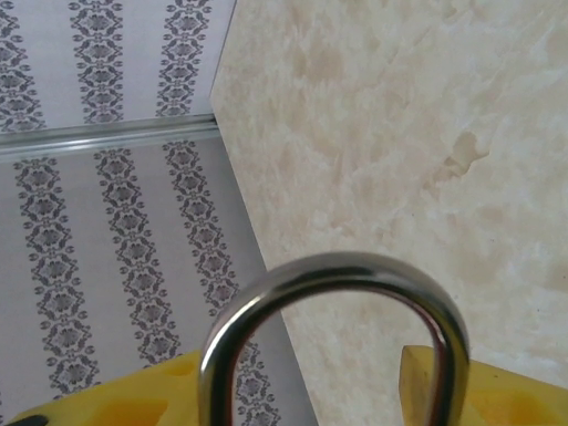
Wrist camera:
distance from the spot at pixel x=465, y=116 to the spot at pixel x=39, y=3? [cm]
57.5 cm
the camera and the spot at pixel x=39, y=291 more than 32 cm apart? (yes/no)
Yes
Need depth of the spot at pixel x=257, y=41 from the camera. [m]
0.641 m
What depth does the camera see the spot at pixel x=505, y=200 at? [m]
0.311 m
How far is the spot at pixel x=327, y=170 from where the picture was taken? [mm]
537 mm
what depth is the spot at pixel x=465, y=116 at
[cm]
32.9 cm
